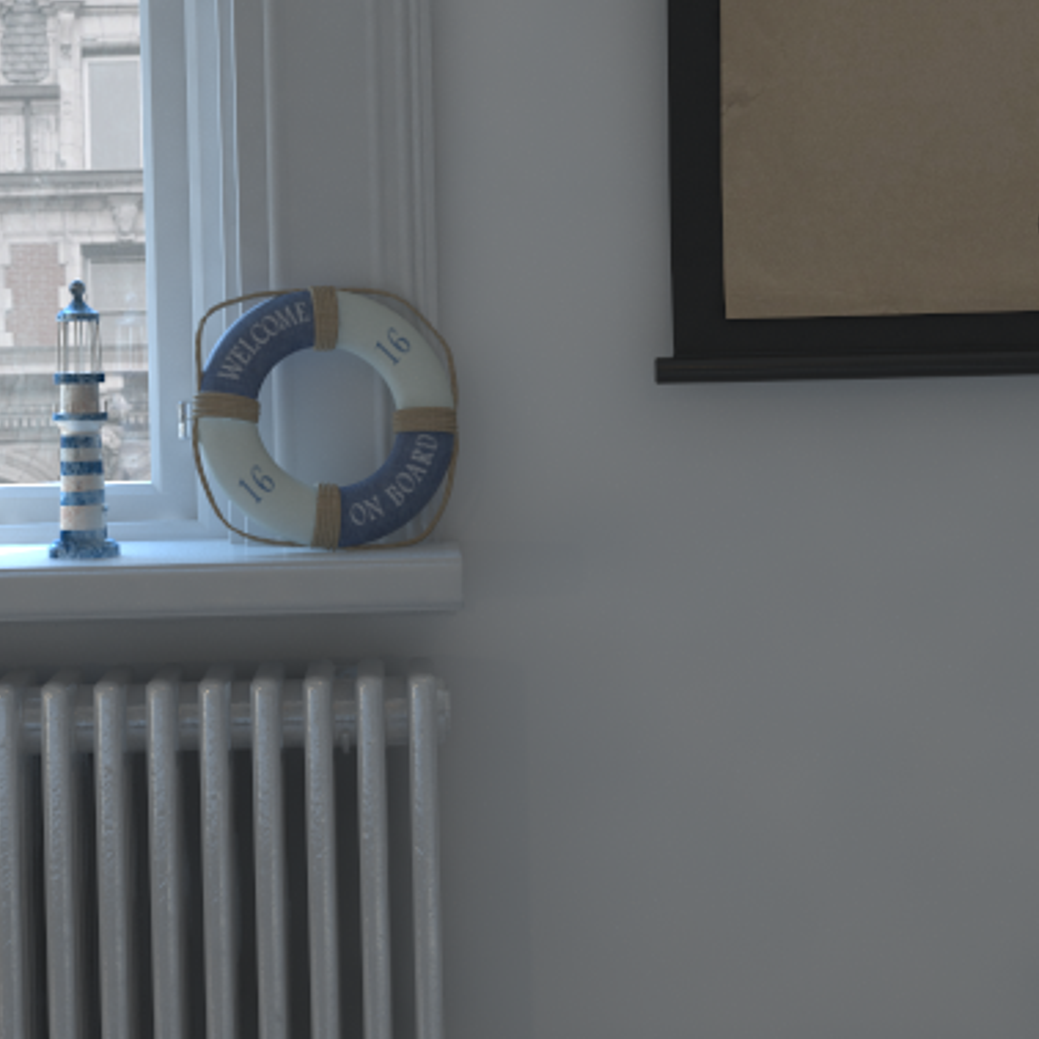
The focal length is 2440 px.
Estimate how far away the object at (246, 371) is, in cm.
208.3
